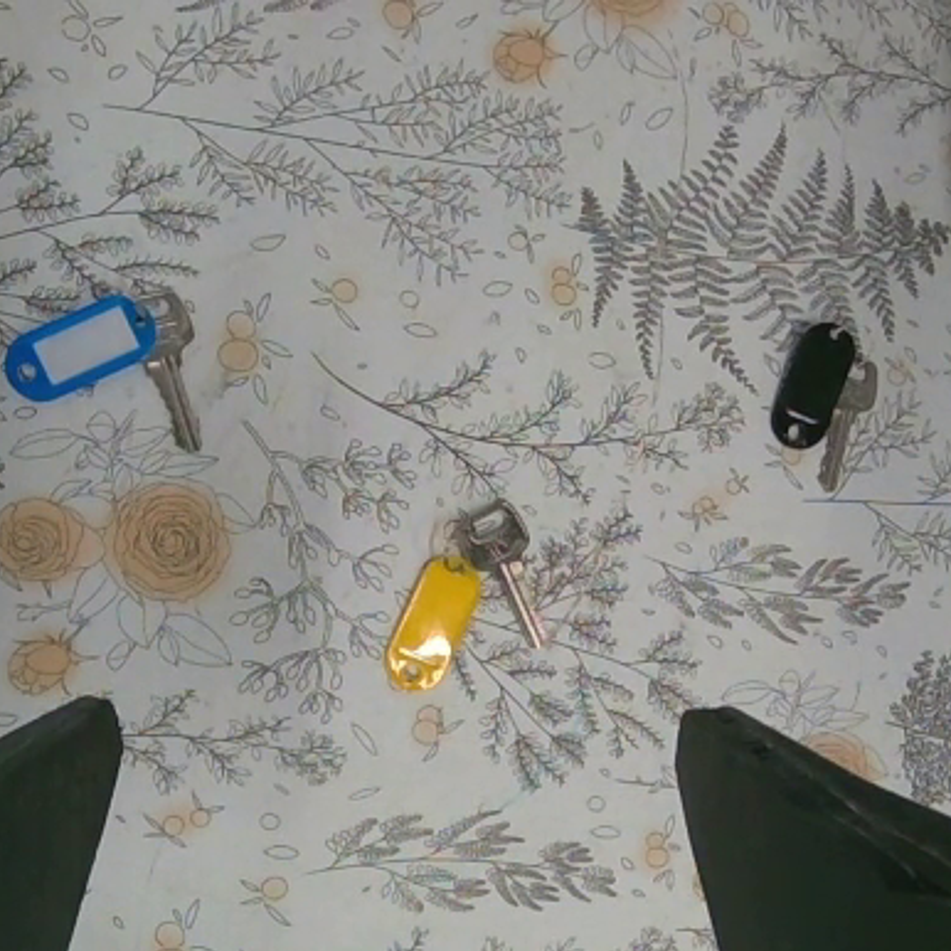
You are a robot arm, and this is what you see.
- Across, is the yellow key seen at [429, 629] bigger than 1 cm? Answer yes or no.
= yes
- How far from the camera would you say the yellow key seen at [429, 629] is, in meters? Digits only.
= 0.328
